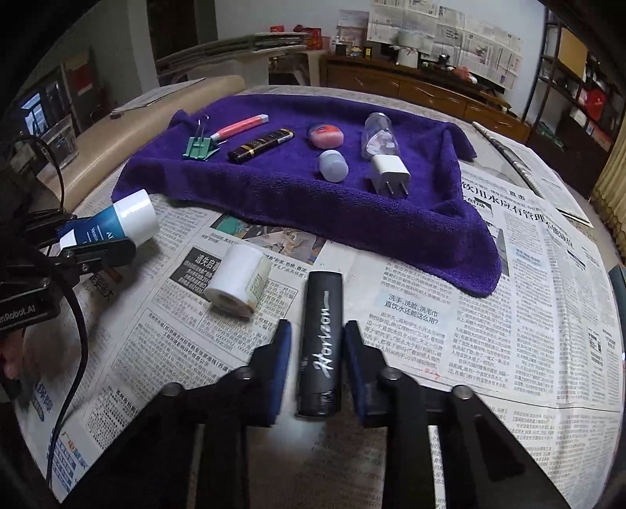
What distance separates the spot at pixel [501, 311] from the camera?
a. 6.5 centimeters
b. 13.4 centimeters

b.

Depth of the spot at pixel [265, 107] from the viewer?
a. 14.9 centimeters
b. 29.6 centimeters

b.

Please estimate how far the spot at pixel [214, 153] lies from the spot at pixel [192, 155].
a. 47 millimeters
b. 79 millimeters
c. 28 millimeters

c.

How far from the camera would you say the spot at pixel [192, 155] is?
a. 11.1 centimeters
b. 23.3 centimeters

b.

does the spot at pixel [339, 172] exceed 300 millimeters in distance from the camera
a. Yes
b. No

b.

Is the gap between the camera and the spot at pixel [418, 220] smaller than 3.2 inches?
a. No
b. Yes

a.

